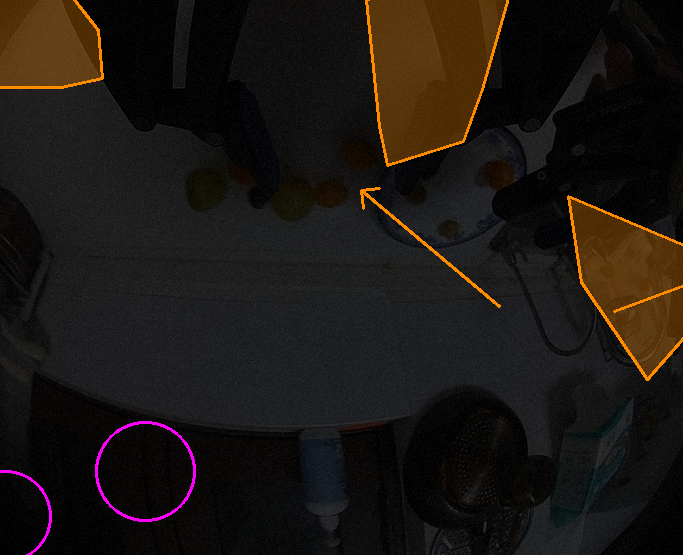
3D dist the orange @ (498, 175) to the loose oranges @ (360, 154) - 0.174 m
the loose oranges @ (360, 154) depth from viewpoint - 0.244 m
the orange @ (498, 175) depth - 0.265 m
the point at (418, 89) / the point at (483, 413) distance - 0.411 m
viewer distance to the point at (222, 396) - 0.288 m
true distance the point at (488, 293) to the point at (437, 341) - 0.173 m
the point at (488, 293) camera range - 0.466 m
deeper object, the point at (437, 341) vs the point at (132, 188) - the point at (437, 341)
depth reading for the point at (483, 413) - 0.285 m
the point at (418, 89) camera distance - 0.207 m
